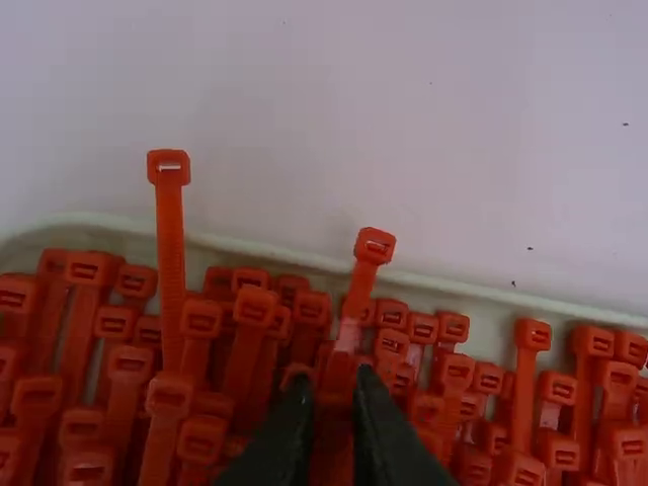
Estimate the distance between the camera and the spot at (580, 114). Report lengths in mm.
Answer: 139
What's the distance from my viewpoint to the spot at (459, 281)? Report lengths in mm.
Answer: 122
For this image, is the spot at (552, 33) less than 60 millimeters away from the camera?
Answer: nope
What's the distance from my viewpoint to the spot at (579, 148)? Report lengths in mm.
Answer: 137
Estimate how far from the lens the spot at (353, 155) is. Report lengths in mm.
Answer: 124
